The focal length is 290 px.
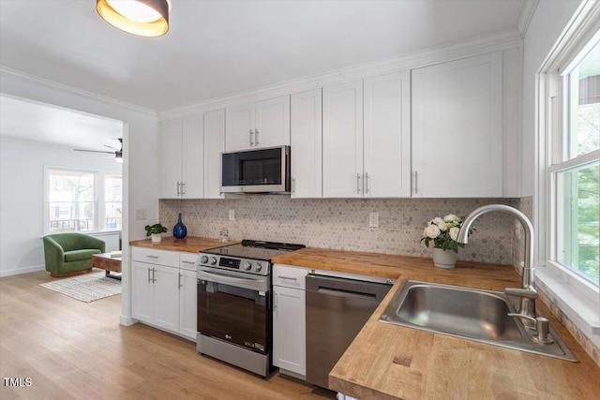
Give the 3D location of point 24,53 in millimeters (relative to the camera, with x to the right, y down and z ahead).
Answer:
(-1938, -1030, 2070)

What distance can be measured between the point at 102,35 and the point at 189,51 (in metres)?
0.51

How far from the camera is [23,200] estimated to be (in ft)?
17.9

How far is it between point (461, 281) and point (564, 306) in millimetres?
613

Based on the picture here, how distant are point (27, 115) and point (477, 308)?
5.38 m

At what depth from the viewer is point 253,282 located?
2297mm

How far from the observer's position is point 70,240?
5660mm

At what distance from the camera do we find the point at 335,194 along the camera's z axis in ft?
7.90

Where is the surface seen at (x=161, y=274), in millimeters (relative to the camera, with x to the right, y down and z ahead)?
(-1394, 746, 2963)

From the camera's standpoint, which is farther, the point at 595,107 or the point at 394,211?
the point at 394,211

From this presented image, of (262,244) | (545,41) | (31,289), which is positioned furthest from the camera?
(31,289)

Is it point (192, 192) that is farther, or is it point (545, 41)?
point (192, 192)

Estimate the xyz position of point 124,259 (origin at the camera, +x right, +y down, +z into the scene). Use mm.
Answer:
(-1944, 664, 3252)

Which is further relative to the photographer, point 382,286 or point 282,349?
point 282,349

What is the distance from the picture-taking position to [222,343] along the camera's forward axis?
8.07 feet

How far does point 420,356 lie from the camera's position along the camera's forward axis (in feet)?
2.92

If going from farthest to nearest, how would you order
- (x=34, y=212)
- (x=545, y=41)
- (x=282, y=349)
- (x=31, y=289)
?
1. (x=34, y=212)
2. (x=31, y=289)
3. (x=282, y=349)
4. (x=545, y=41)

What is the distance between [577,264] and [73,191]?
7.79 m

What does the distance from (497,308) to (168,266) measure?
271 centimetres

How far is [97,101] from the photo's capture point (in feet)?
9.75

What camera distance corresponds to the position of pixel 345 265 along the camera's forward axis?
2.04m

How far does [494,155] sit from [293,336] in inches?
73.2

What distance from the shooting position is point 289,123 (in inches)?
103
